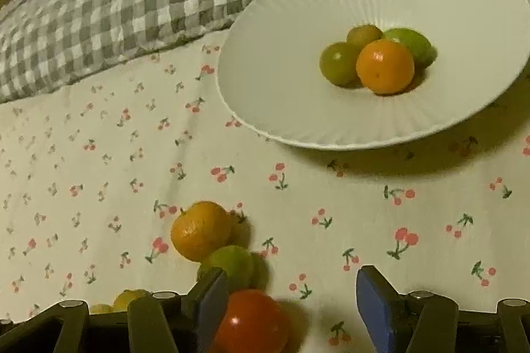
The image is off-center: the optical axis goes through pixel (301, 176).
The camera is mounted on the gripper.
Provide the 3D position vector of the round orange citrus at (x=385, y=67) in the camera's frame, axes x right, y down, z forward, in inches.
[2.1, -2.5, 9.6]
